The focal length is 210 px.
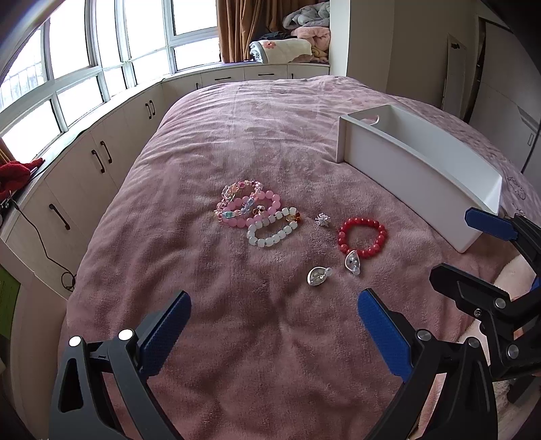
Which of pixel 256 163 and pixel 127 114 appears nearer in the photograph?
pixel 256 163

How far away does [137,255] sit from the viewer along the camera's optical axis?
0.227 meters

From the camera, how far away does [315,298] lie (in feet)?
0.682

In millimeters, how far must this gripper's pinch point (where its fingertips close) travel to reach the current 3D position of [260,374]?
101

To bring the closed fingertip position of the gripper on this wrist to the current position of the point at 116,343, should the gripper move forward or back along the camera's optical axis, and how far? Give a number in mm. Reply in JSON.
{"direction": "back", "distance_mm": 74}

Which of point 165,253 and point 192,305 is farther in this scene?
point 165,253

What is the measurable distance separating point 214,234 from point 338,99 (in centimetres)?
61.8

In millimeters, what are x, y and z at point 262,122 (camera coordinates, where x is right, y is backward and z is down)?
(-24, -448, -267)

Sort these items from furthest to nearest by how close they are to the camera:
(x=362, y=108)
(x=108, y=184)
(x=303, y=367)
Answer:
(x=108, y=184) > (x=362, y=108) > (x=303, y=367)

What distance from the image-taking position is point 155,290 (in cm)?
20.3

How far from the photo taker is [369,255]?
0.236 metres

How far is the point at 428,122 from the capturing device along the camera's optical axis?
0.282 m

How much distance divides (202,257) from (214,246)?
0.067 ft

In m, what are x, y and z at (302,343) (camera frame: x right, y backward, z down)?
(0.029, -0.181, 0.106)

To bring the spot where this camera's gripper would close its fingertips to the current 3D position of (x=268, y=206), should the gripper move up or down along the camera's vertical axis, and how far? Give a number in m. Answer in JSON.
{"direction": "up", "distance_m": 0.073}

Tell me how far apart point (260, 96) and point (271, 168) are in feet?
1.407

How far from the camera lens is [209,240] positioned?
0.249 metres

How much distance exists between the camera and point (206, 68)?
4.245 ft

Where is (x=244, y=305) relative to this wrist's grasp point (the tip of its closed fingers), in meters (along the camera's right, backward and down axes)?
(-0.028, -0.072, 0.039)

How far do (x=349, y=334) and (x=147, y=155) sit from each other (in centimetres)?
51.2

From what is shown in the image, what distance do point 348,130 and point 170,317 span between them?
357 millimetres

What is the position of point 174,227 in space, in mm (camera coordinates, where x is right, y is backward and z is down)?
(-130, -255, -8)

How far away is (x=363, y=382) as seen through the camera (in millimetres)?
147

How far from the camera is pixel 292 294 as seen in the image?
21.1 centimetres

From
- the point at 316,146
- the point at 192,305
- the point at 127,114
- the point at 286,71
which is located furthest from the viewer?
the point at 286,71

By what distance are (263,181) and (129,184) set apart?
10.59 inches

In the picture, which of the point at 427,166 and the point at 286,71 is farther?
the point at 286,71
